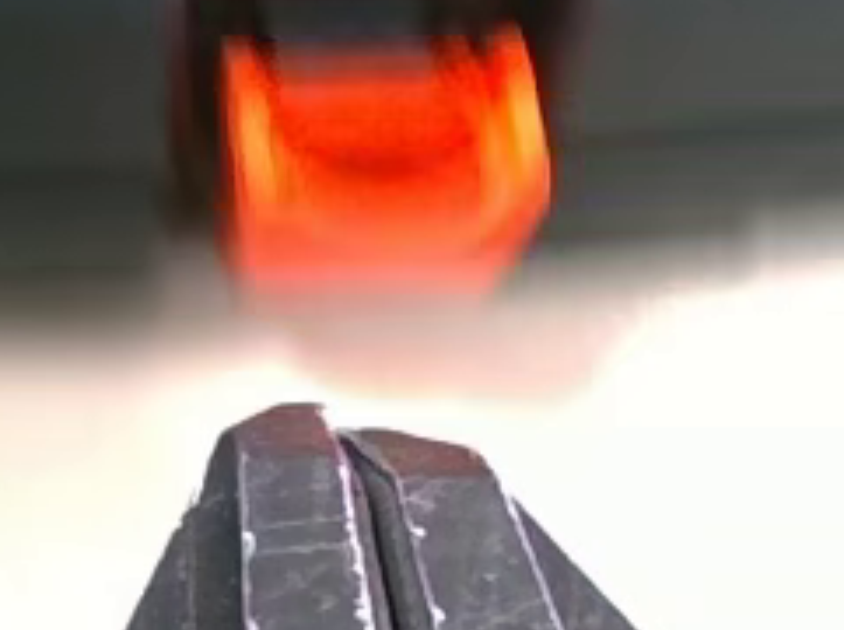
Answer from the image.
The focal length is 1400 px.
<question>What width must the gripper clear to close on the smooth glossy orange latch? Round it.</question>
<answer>About 0.03 metres.</answer>
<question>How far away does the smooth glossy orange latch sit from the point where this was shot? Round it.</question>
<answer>It's about 0.14 metres away.</answer>
